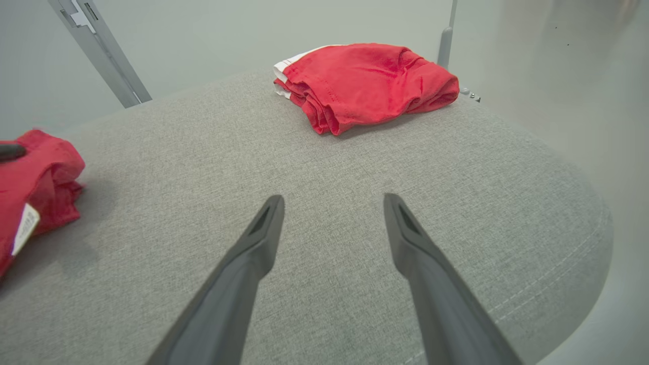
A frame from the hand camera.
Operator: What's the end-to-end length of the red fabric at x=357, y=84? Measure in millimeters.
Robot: Approx. 164 mm.
